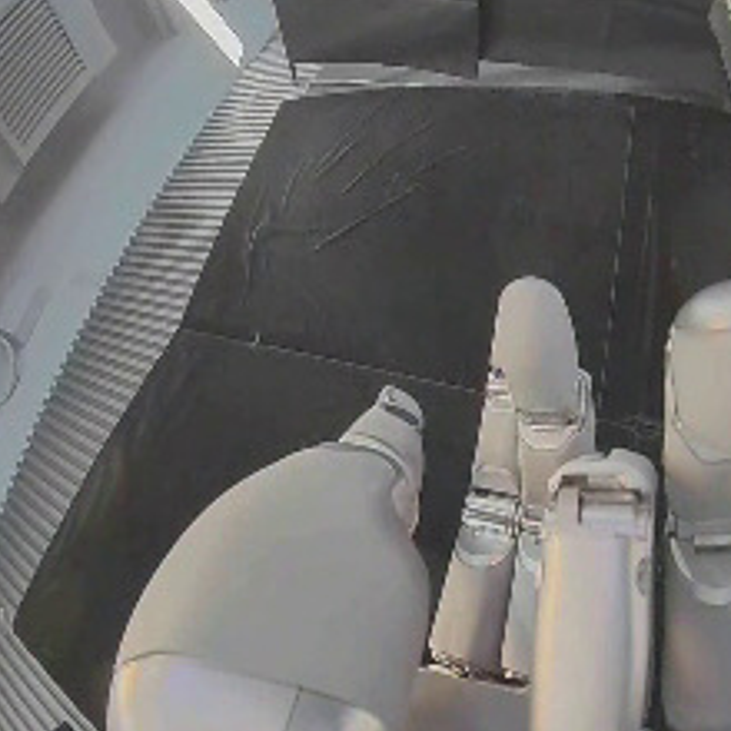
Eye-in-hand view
Seen from the camera, the point at [48, 277] lies at a depth of 182 cm.
Measured from the camera, the point at [712, 68] is 98 cm away.
Judging by eye, the point at [493, 124] is 120 cm from the camera.
The camera's distance to the point at [496, 131] comes out to 119 cm.
